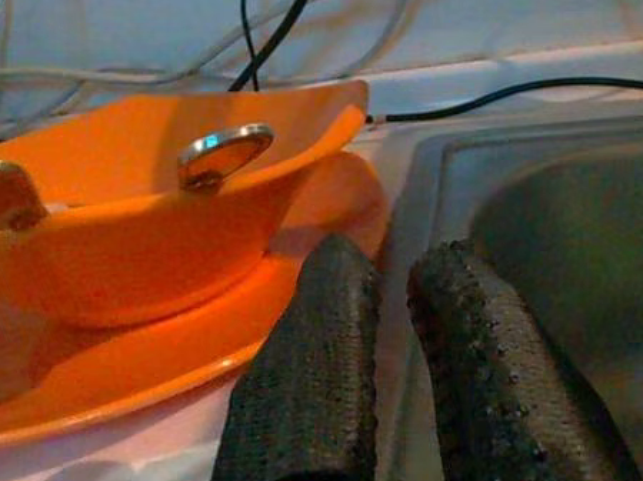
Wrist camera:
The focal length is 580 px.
* **3D distance between the point at (173, 417) and the point at (72, 261):** 53 millimetres.
* **the point at (320, 276) z distance from camera:** 86 millimetres.
* **farther from camera (the point at (356, 163) vs the point at (173, 417)):** The point at (356, 163).
* **the point at (76, 240) depth from viewpoint:** 162 millimetres.
* **camera depth of the point at (473, 461):** 64 millimetres.
* **the point at (97, 284) range from camera:** 182 millimetres.
